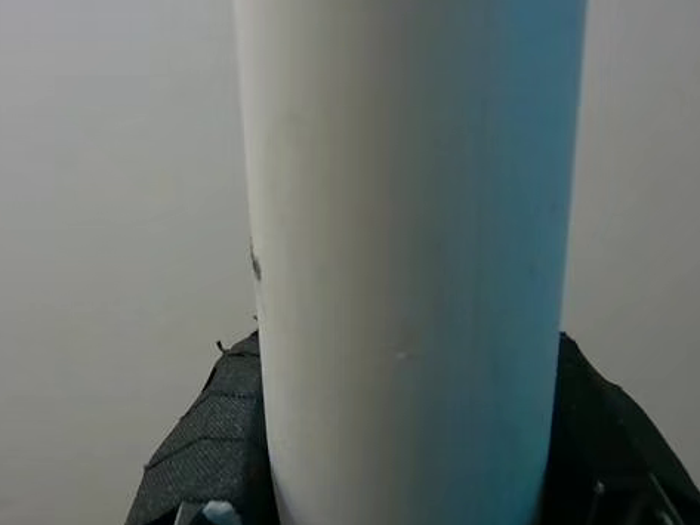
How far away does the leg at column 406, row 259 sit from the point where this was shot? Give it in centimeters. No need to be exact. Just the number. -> 5
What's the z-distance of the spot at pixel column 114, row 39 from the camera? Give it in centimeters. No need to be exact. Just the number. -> 37
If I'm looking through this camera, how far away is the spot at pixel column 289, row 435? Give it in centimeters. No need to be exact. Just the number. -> 6
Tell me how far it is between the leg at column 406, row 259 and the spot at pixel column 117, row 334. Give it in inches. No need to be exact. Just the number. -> 15
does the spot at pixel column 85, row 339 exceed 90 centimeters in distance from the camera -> No
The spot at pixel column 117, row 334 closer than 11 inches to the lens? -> No
